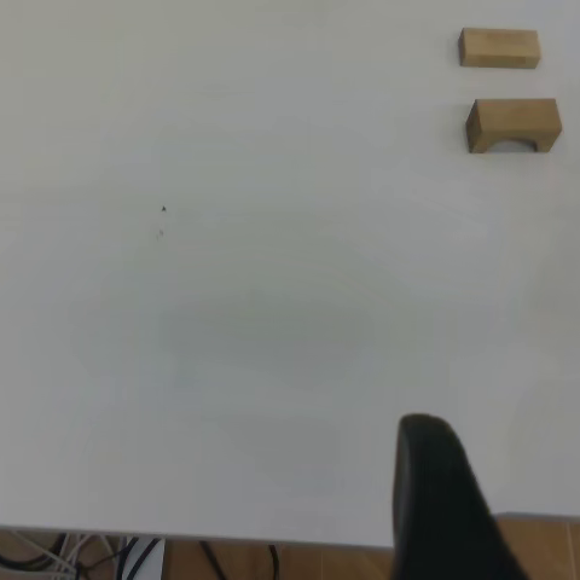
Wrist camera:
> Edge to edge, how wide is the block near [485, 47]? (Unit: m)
0.031 m
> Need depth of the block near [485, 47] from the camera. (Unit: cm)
59.5 cm
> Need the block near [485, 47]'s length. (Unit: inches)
2.4 in
